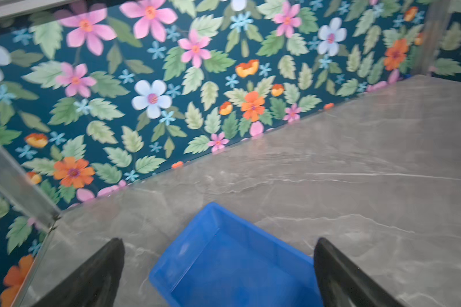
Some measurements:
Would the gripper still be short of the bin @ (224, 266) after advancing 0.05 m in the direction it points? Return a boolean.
True
